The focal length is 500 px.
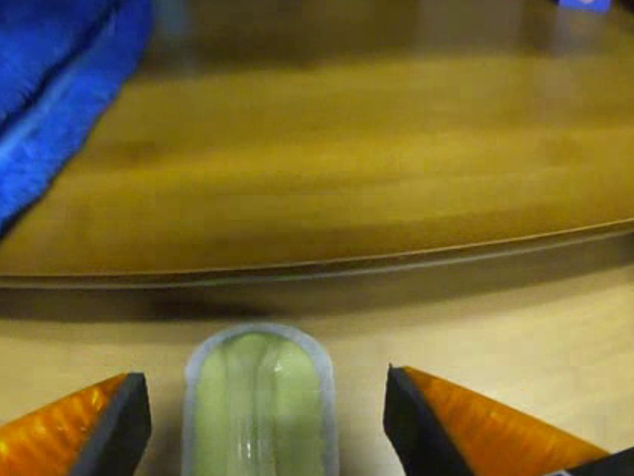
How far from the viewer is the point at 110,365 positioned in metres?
0.25

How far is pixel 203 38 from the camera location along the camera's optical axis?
0.24 metres

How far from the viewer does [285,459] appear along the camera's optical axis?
21.4cm

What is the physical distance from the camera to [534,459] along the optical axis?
0.09 m

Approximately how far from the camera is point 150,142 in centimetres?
19.1

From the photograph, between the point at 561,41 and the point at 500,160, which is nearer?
the point at 500,160

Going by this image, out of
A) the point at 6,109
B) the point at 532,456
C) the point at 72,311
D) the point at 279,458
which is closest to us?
the point at 532,456

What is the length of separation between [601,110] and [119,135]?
21.6 centimetres

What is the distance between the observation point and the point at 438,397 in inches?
4.95

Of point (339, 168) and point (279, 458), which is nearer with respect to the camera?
point (339, 168)

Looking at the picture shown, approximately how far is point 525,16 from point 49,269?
0.927 ft

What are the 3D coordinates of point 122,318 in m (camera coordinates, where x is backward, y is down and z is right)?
(-0.269, 0.055, -0.110)

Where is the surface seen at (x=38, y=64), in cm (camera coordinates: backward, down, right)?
(-16.4, -7.6, -10.9)

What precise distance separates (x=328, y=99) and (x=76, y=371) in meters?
0.21

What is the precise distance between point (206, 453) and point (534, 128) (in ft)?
0.72

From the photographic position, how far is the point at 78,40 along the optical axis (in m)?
0.18

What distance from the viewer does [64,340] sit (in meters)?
0.26
